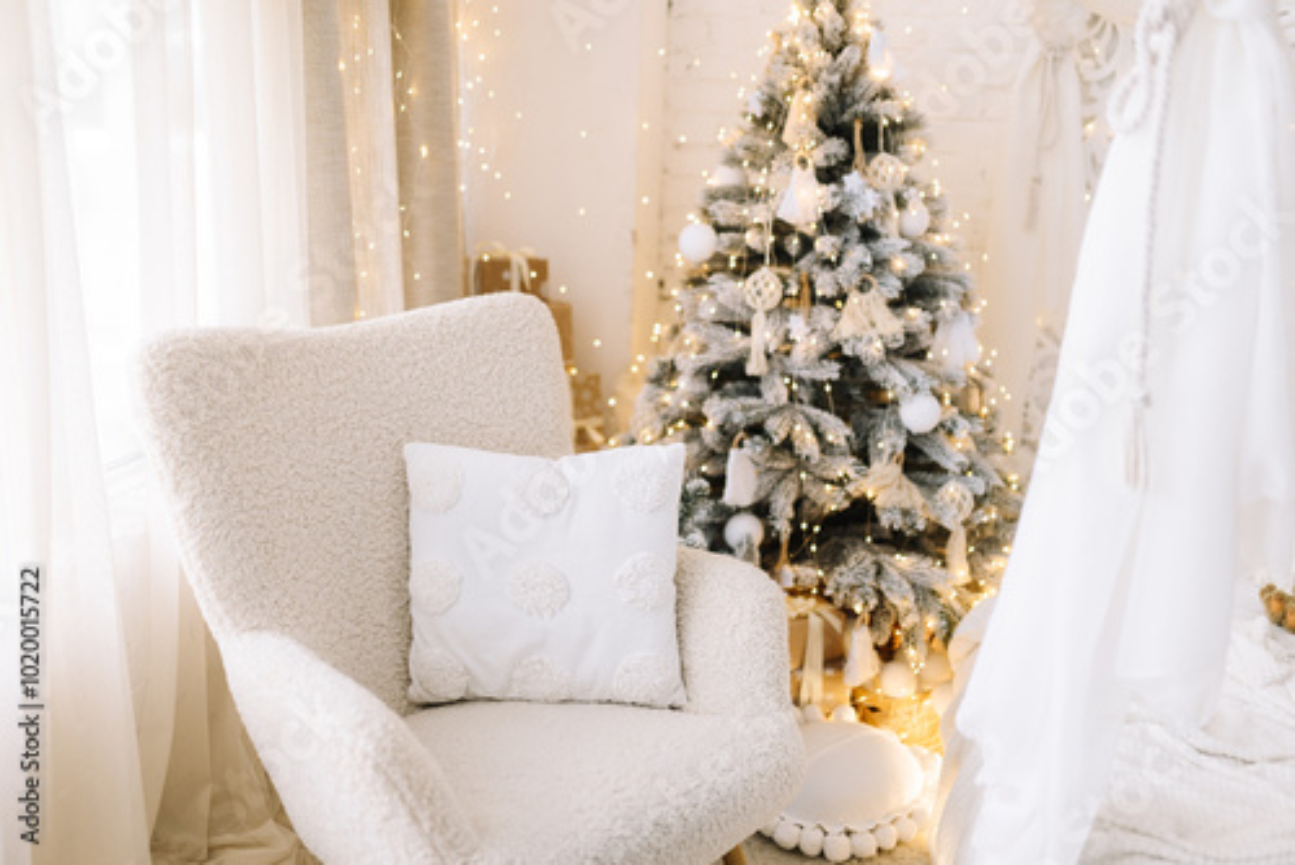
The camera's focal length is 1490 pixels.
Input: Test: the white throw pillow width greater than 0.9 meters?
Output: no
Input: Of the two, the wrapped present located at column 814, row 643 and the armchair backrest, which one is farther back?
Output: the wrapped present
Input: Tell me the distance from the viewpoint to the white throw pillow.
Output: 2.45 meters
Input: Measure the width of the armchair backrest from the image.
Output: 0.72 meters
Input: depth from camera for the armchair armrest located at column 731, row 635
Output: 2.44 meters
